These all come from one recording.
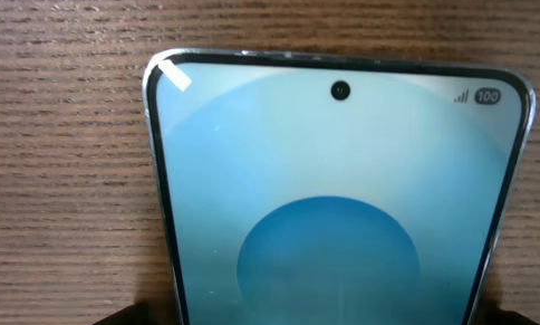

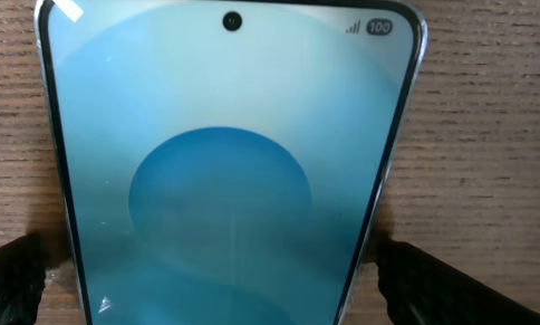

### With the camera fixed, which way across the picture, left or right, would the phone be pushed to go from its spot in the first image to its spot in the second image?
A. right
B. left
B

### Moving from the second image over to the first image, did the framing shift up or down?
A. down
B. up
B

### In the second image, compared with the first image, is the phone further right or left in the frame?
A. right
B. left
B

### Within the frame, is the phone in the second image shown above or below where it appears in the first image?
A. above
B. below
A

